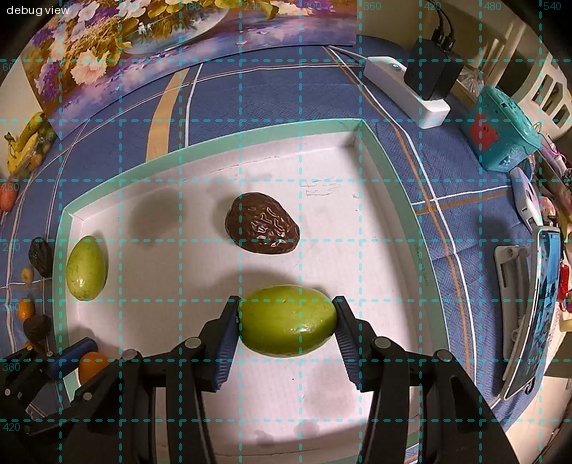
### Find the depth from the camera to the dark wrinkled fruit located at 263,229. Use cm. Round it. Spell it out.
twelve centimetres

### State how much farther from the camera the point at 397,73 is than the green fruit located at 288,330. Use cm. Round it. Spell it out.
eight centimetres

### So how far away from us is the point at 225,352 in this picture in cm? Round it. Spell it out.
eight centimetres

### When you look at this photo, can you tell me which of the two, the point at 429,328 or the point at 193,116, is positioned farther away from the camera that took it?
the point at 193,116

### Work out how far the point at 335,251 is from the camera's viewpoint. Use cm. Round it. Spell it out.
fourteen centimetres

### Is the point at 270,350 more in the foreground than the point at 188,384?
no

